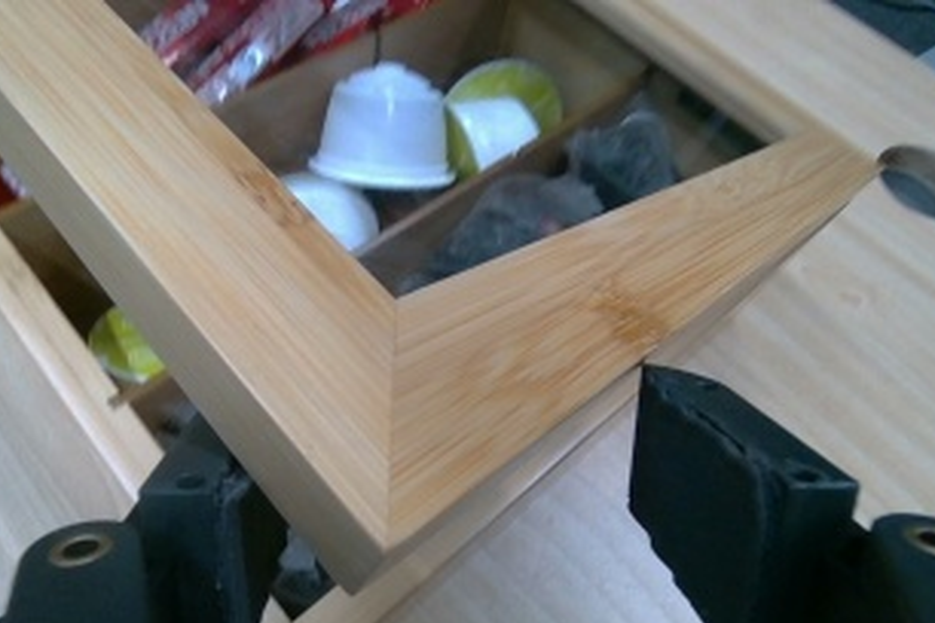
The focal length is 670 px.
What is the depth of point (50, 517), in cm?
21.8
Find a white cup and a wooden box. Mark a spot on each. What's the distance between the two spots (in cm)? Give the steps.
White cup: at (380, 151), depth ~ 21.6 cm
Wooden box: at (395, 407), depth ~ 8.1 cm
Difference across the image ~ 7.5 cm
Depth difference = 21.6 - 8.1 = 13.5 cm
Distance = sqrt(difference across the image**2 + depth difference**2) = sqrt(7.5**2 + 13.5**2) = 15.4 cm
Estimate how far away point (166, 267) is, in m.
0.08
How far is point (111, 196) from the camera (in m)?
0.09
